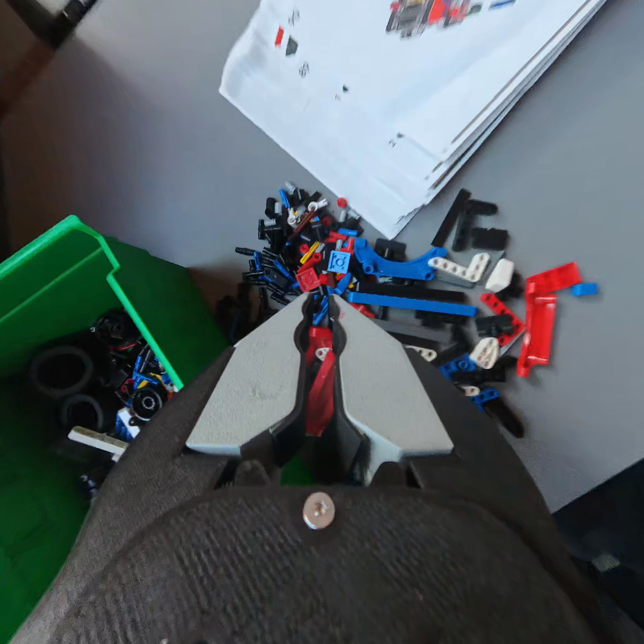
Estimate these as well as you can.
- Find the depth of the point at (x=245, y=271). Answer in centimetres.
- 23.7cm.
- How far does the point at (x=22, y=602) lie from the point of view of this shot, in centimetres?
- 18.9cm.
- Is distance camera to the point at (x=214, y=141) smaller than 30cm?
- Yes.
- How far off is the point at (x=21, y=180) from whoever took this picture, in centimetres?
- 25.0cm.
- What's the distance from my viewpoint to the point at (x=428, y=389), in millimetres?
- 79mm.
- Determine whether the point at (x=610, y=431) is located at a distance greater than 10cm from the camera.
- Yes.
